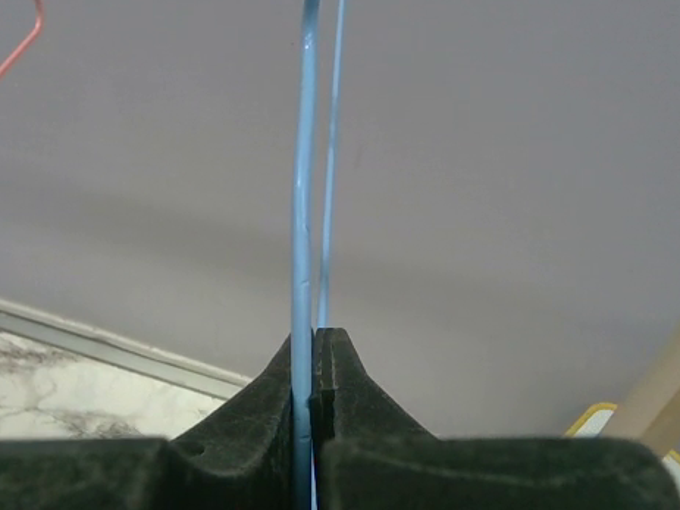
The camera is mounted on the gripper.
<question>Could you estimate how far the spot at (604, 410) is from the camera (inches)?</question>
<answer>Approximately 21.5in.</answer>
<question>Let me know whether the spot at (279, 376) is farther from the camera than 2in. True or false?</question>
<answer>True.</answer>
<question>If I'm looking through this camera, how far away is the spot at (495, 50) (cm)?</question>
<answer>Approximately 38.3cm.</answer>
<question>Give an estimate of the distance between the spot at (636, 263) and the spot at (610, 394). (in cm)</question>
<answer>Approximately 15.8cm.</answer>
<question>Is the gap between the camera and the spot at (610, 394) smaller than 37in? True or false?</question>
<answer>True.</answer>
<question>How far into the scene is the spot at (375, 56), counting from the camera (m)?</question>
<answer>Approximately 0.409m.</answer>
